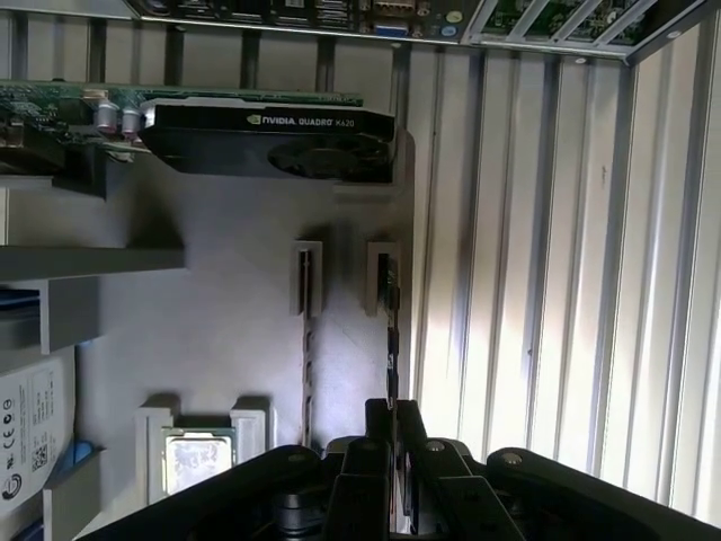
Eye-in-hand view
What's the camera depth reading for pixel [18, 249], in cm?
11.6cm.
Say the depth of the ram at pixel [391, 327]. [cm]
About 20.5cm.
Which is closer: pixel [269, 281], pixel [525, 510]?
It looks like pixel [525, 510] is nearer.
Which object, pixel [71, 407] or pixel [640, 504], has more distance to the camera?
Pixel [71, 407] is deeper.
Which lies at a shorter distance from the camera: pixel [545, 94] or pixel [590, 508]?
Pixel [590, 508] is nearer.
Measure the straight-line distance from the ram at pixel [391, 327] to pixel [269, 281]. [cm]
Somewhere around 6.7cm.
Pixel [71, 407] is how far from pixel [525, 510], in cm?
Roughly 21.6cm in a straight line.
